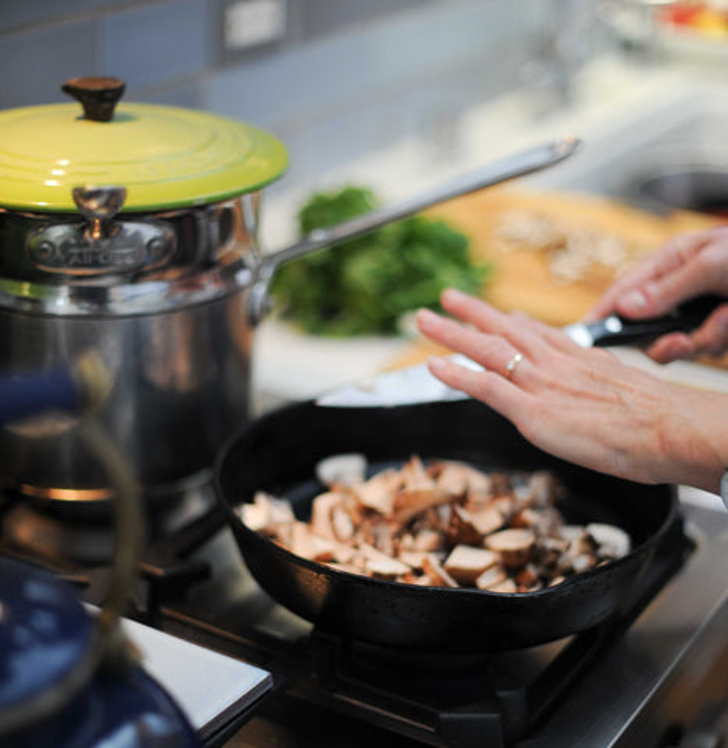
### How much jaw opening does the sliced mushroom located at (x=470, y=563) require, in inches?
0.8

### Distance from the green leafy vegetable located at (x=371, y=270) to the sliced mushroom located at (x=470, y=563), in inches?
19.1

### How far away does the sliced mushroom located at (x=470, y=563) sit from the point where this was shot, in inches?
36.5

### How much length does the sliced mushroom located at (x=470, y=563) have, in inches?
1.2

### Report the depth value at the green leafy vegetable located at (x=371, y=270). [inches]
54.0

